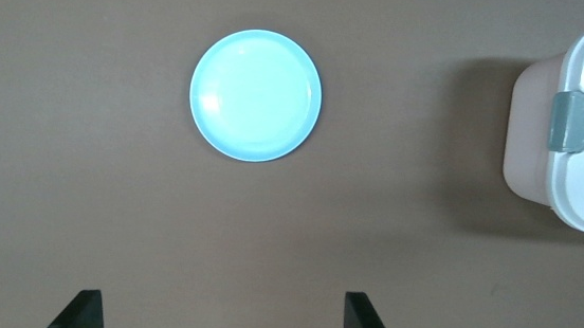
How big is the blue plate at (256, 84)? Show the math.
Physical size ≈ 18.6 cm
Opposite edges: (256, 30), (256, 161)
Size in the image = 161 − 30 = 131 px
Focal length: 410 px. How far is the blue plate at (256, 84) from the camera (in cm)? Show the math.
Depth = focal length × physical size / size in the image = 410 × 18.6 / 131 = 58.2 cm
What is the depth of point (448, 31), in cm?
58.6
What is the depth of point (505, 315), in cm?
60.7
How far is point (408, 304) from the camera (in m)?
0.610
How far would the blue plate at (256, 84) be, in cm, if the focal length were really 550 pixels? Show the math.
Depth = focal length × physical size / size in the image = 550 × 18.6 / 131 = 78.1 cm
